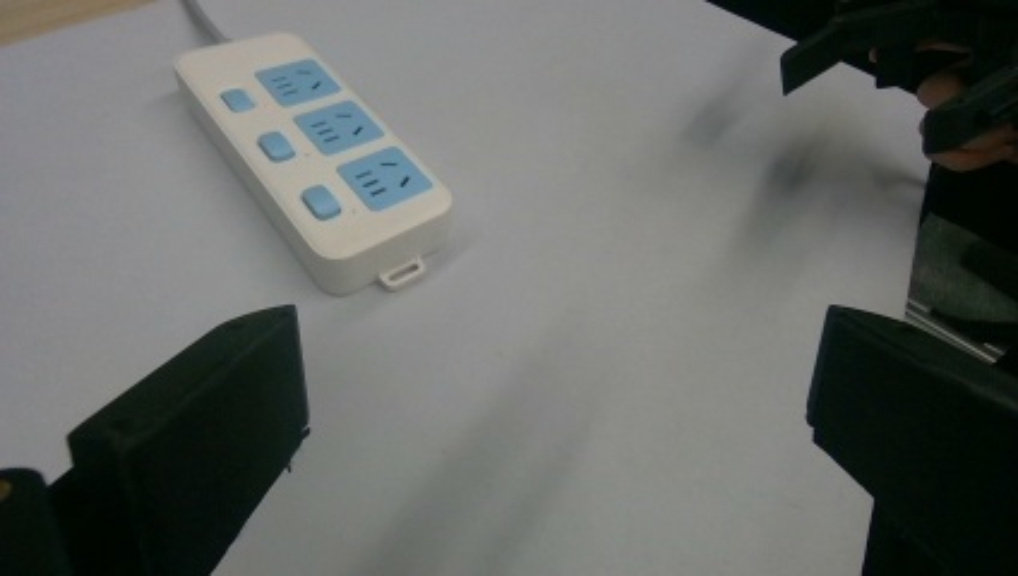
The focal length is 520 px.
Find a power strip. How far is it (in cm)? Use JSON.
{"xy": [354, 200], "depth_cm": 23.6}
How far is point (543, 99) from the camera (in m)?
0.36
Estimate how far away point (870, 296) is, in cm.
30.5
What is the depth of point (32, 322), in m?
0.21
